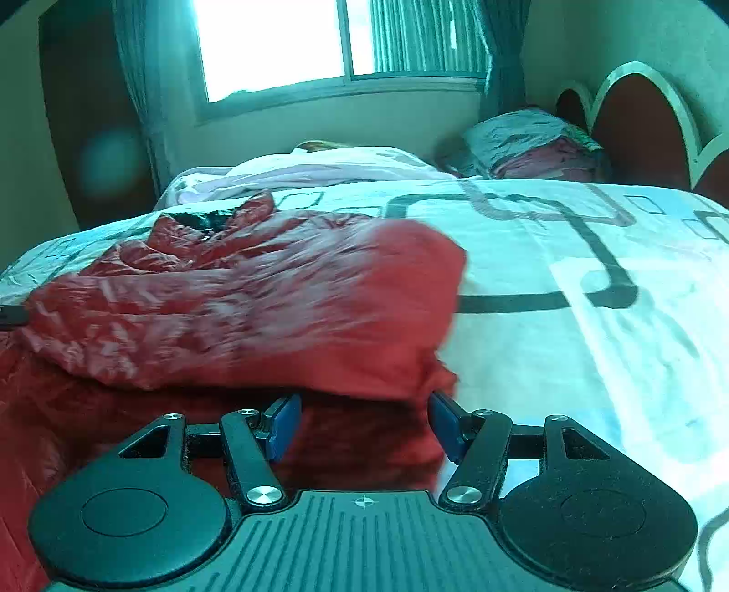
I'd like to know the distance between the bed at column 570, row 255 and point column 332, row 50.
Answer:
153 centimeters.
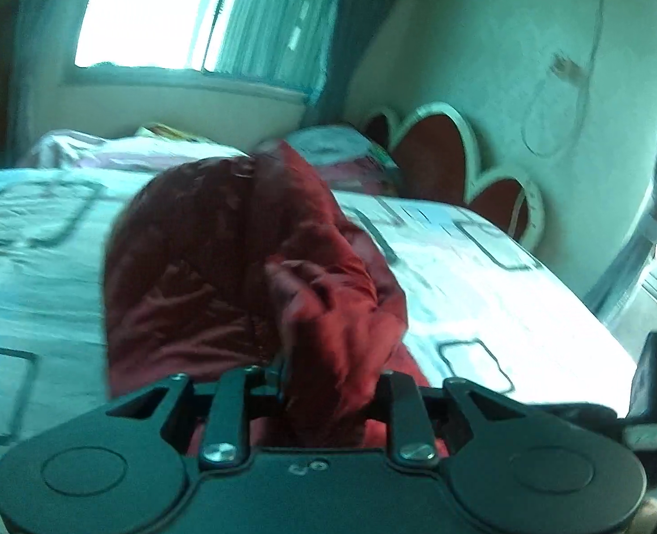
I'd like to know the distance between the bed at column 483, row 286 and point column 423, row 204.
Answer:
38 centimeters.
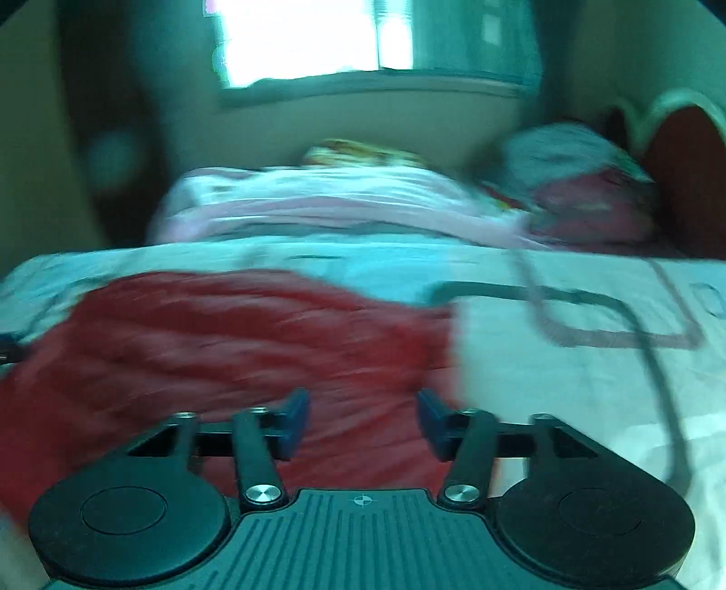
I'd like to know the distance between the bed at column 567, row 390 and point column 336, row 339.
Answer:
18 centimeters.
